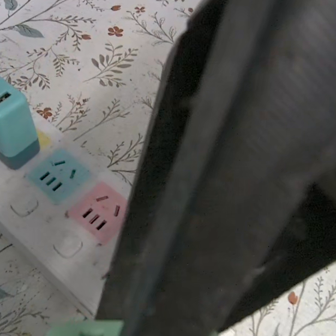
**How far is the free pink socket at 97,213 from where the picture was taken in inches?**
9.3 inches

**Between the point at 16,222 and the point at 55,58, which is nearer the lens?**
The point at 16,222

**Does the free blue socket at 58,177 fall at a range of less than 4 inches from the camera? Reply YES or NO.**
NO

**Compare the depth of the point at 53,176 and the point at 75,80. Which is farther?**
The point at 75,80

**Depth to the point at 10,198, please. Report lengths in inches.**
9.3 inches

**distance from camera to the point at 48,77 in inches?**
13.9 inches

